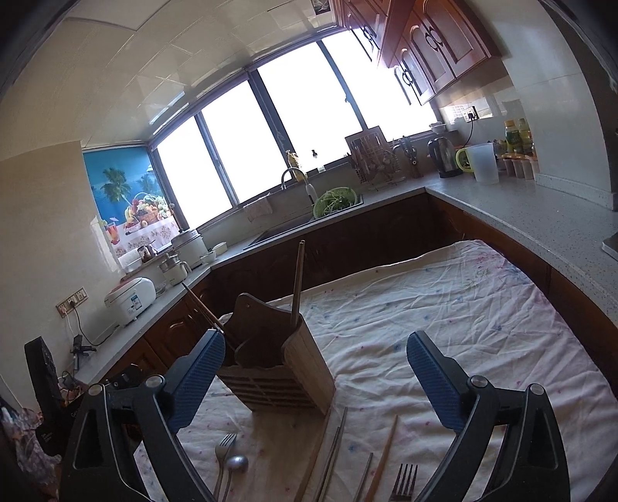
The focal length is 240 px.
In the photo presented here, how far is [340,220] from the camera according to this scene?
1250 mm

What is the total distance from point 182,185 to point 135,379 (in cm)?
244.6

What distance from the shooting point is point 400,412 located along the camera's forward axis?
0.791ft

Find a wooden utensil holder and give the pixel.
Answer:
(278, 366)

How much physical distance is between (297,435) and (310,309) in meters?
0.325

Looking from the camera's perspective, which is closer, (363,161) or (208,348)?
(208,348)

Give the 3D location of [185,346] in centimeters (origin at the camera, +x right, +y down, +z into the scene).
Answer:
(-70.7, 45.1, 112.3)

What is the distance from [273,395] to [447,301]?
335mm

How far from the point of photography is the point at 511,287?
31.4 cm

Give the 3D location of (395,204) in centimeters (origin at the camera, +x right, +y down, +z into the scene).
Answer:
(42.5, -31.4, 116.1)

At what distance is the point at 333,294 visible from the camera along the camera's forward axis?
57.0cm

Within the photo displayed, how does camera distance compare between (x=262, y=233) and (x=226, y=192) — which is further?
(x=226, y=192)

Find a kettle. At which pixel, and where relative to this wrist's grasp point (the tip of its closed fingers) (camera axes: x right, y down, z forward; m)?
(443, 156), offset (0.696, -0.620, 0.914)

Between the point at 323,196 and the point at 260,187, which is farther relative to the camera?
the point at 260,187

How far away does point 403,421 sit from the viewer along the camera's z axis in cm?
22.8

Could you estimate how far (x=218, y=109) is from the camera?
175.4cm

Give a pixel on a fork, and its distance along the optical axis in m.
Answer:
(224, 452), 0.252 m

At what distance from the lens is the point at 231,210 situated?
2030 millimetres

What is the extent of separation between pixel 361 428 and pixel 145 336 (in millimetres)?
1107

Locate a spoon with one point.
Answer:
(236,465)

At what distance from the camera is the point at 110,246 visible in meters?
1.270

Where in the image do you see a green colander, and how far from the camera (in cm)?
(333, 201), 148.1 cm
